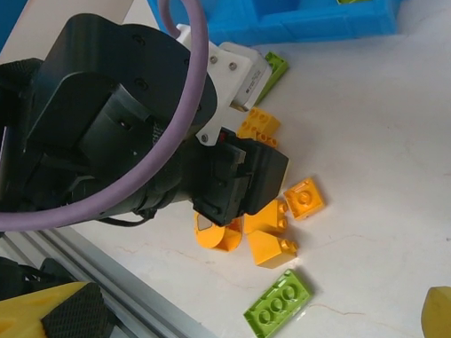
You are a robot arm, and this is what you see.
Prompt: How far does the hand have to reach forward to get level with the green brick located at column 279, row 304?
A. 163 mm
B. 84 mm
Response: A. 163 mm

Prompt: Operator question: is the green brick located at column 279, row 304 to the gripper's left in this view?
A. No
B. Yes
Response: A. No

